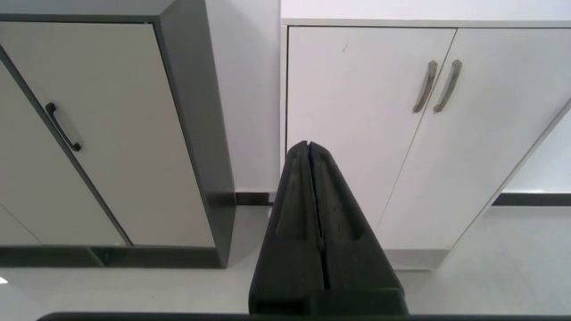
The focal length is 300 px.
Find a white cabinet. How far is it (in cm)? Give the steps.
Position in the image: (358, 134)
Edge pixels: (282, 134), (547, 134)
Size in pixels = 547 − 282 = 265 px
Real size ≈ 49.3 cm
Distance = focal length × real size ÷ size in pixels = 300 × 49.3 ÷ 265 = 55.8 cm
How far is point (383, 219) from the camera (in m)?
0.75
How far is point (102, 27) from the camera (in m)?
0.42
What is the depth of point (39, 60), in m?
0.46
